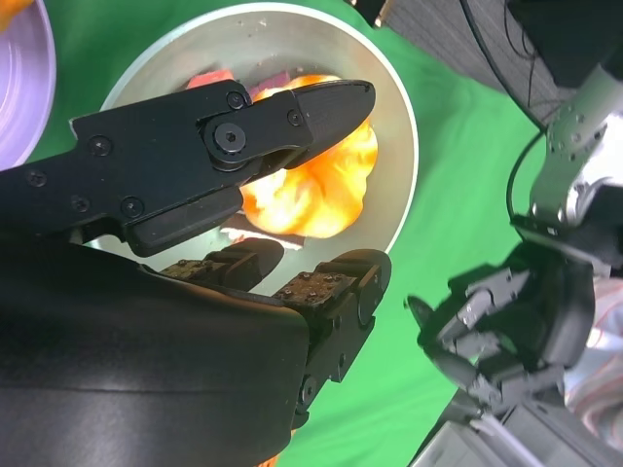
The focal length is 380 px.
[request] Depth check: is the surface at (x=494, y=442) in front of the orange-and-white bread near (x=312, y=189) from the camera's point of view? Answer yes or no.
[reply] no
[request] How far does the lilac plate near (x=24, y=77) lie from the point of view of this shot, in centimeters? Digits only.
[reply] 20.8
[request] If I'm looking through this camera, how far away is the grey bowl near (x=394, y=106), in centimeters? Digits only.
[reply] 22.9
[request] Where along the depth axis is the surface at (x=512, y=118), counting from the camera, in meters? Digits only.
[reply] 0.426
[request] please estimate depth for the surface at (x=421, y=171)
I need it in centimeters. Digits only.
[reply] 39.1
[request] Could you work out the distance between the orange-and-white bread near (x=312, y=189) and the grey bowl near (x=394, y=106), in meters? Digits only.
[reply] 0.071
